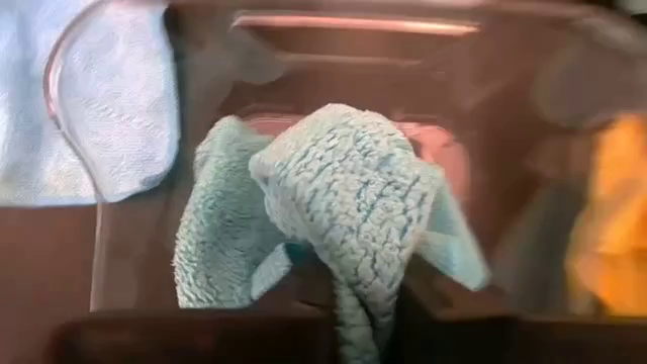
Is it the case that the spot at x=446, y=168 lies farther from the camera than the teal towel near x=333, y=202?
A: No B: Yes
Answer:
B: Yes
What's the range from the camera to the spot at x=481, y=75?
A: 11.8 centimetres B: 19.3 centimetres
Answer:
B: 19.3 centimetres
What's the camera's distance to the spot at x=302, y=299?
A: 6.0 centimetres B: 3.5 centimetres
Answer:
A: 6.0 centimetres
How far into the scene is the spot at x=250, y=145, counting from the camera?
A: 10.0 centimetres B: 14.4 centimetres
Answer:
B: 14.4 centimetres
Report the depth value at the spot at x=251, y=142.
A: 9.4 centimetres B: 14.5 centimetres C: 22.4 centimetres D: 34.5 centimetres
Answer:
B: 14.5 centimetres
Guess how far the spot at x=325, y=207 is from the lens.
A: 16.0 centimetres B: 8.4 centimetres C: 2.3 centimetres D: 4.4 centimetres
Answer:
B: 8.4 centimetres
Is the camera more than 10 centimetres away from the spot at x=155, y=300?
A: Yes B: No
Answer:
A: Yes
Between the spot at x=250, y=145 and the teal towel near x=333, y=202, what's the distance?
A: 14.0 centimetres B: 7.3 centimetres C: 3.8 centimetres D: 27.0 centimetres
Answer:
B: 7.3 centimetres
